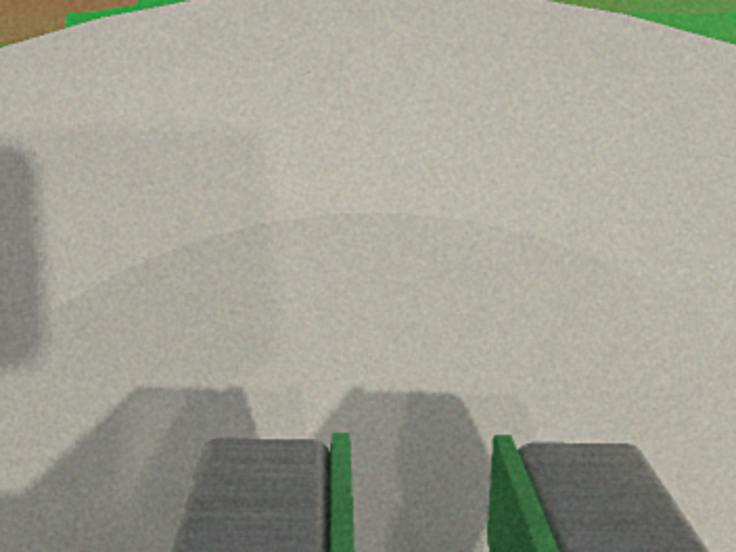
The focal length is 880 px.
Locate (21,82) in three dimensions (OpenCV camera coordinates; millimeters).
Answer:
(-64, -36, 159)

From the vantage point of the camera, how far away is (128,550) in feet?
0.379

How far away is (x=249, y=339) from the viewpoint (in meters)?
0.137

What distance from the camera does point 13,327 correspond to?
5.39 inches

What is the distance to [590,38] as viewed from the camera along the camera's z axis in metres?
0.170

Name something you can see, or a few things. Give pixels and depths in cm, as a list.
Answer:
- plate (316, 268): 14.6 cm

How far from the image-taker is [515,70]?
16.7cm

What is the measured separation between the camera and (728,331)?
140 mm

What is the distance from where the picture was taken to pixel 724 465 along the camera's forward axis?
12.5cm

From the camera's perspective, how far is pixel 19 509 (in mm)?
119

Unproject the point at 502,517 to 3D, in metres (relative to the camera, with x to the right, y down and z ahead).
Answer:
(0.013, 0.024, 0.090)
